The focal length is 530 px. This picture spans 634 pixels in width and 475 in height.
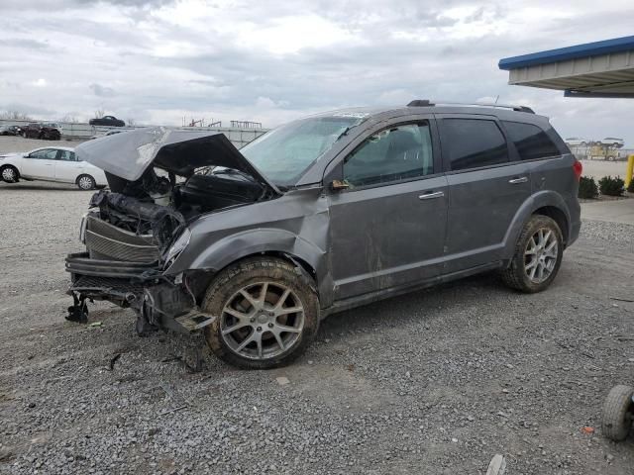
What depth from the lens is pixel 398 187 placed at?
14.5ft

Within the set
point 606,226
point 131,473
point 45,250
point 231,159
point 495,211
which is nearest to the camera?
point 131,473

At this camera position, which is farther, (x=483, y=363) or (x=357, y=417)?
(x=483, y=363)

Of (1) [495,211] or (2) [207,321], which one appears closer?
(2) [207,321]

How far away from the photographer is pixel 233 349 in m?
3.74

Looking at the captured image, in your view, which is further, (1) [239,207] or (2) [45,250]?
(2) [45,250]

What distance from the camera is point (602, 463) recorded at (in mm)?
2840

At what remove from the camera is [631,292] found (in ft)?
19.1

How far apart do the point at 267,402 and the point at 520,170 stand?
342cm

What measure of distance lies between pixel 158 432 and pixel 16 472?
2.36 ft

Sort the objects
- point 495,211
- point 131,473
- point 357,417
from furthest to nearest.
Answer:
point 495,211
point 357,417
point 131,473

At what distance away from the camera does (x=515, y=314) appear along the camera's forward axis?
5.04 meters

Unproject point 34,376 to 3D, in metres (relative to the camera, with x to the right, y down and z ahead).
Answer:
(-1.99, 0.98, 3.76)

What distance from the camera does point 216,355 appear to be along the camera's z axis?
378 cm

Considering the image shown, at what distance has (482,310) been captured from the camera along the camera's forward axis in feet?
16.9

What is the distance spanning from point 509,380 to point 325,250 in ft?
5.22

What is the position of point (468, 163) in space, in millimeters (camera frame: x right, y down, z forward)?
(1386, -677, 4906)

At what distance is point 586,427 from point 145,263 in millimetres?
3033

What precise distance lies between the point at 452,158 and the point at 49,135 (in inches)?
1620

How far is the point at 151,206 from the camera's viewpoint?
4055mm

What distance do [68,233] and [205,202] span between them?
19.5 feet

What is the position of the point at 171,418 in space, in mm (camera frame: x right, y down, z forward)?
(-877, 1092, 3230)

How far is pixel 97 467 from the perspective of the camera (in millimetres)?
2766
